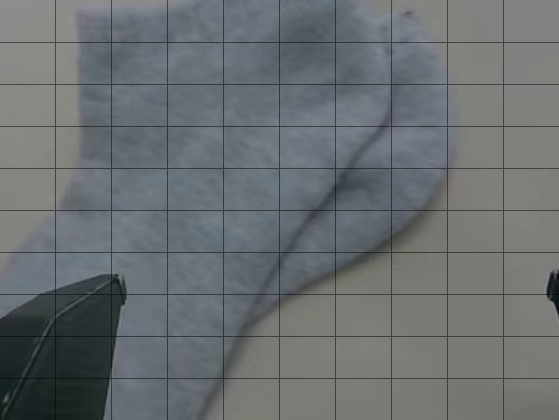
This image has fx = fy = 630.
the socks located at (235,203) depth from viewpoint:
18.5 cm
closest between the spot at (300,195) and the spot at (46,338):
the spot at (46,338)
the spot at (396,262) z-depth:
16.1 cm
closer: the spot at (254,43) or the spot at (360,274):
the spot at (360,274)
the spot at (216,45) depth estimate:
20.9 cm
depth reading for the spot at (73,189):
22.6 cm
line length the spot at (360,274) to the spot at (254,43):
8.5 cm
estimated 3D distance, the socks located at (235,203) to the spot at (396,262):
5.2 cm
